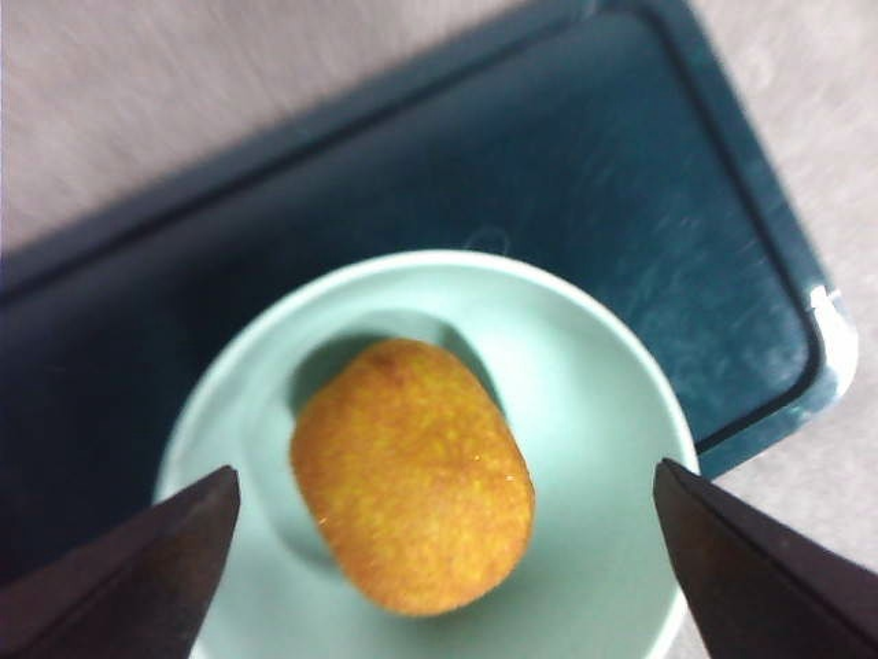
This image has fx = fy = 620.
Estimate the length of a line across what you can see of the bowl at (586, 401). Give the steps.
True span ≈ 12.5 cm
Edge pixels: (165, 455), (694, 455)
Apparent span = 694 − 165 = 529 px
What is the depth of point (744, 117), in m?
0.212
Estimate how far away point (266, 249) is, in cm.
19.5
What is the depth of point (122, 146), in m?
0.194
